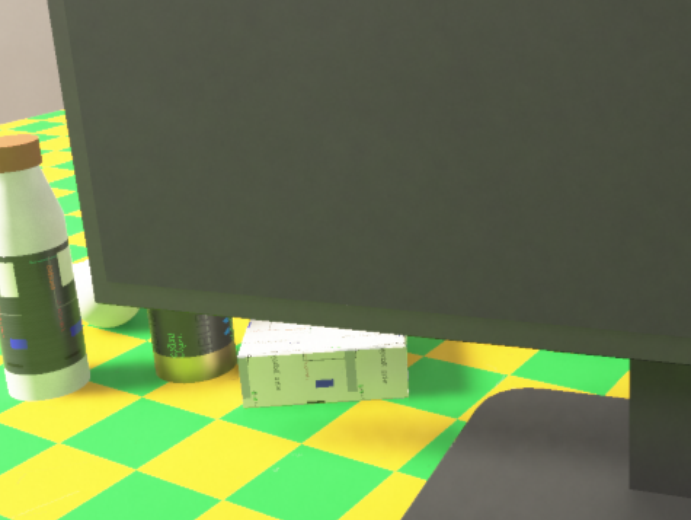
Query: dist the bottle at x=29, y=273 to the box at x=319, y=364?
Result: ~6.1in.
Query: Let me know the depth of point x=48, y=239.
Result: ~21.5in.
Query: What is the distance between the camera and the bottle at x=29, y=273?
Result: ~21.5in.
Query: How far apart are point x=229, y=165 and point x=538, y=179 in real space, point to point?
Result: ~5.2in.
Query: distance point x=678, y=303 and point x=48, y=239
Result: ~12.7in.
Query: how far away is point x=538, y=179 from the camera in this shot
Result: ~15.0in.
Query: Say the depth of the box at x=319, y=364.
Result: ~20.8in.
